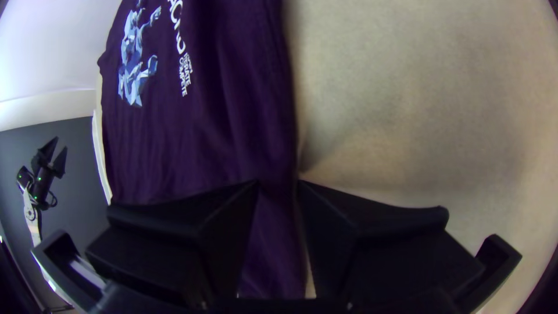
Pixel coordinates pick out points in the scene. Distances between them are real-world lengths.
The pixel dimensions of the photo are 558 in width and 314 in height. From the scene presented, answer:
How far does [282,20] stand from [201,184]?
146 millimetres

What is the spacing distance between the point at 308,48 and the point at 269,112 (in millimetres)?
44

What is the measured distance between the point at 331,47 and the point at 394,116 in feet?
0.165

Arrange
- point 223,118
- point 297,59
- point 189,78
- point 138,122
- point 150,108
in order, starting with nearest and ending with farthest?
point 297,59 → point 223,118 → point 189,78 → point 150,108 → point 138,122

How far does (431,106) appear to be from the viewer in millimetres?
78

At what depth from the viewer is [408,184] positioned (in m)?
0.089

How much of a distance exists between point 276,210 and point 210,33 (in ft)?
0.466

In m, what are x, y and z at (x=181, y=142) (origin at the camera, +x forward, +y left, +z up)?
(0.175, 0.094, -0.008)

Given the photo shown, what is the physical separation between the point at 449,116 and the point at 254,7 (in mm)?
135

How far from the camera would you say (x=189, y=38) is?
0.146 m

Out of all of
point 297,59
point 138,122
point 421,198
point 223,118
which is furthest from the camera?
point 138,122

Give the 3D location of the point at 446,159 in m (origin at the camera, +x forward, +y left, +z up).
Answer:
(0.076, -0.086, -0.013)

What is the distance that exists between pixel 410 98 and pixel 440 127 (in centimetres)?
2.3

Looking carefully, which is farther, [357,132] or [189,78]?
[189,78]

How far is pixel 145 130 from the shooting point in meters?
0.234

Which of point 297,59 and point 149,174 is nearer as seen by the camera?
point 297,59

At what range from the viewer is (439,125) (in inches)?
3.02

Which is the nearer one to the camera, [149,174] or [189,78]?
[189,78]

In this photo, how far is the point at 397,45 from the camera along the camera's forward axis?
0.082 m

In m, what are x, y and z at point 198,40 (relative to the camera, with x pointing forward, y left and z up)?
(0.142, 0.067, 0.077)

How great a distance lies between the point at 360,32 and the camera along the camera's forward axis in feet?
0.299

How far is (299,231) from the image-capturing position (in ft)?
0.401

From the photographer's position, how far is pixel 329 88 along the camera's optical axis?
0.346 ft
